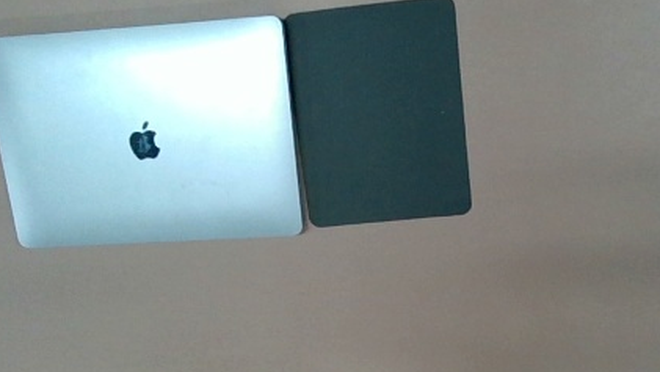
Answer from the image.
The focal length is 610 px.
How wide should I open the fingers to get around the laptop seen at 149,134? Answer in millimeters.
Answer:
211 mm
Figure out the length of the laptop seen at 149,134. Answer in millimeters.
Answer:
302 mm
Report the depth value at the laptop seen at 149,134. Answer in millimeters.
Answer:
596 mm
